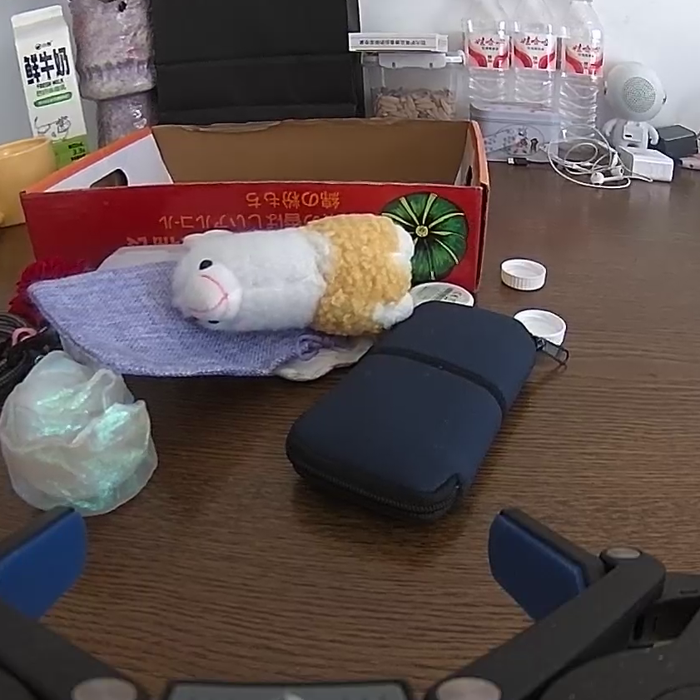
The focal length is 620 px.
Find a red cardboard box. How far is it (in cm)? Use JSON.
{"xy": [313, 158], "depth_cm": 57.6}
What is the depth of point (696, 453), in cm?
23.8
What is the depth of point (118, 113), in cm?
76.4
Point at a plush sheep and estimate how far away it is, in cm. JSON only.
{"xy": [331, 275], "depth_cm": 28.3}
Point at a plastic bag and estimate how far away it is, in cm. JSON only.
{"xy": [72, 433], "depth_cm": 21.3}
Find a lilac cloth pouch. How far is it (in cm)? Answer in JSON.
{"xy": [114, 316], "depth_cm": 28.8}
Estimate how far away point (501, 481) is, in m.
0.240
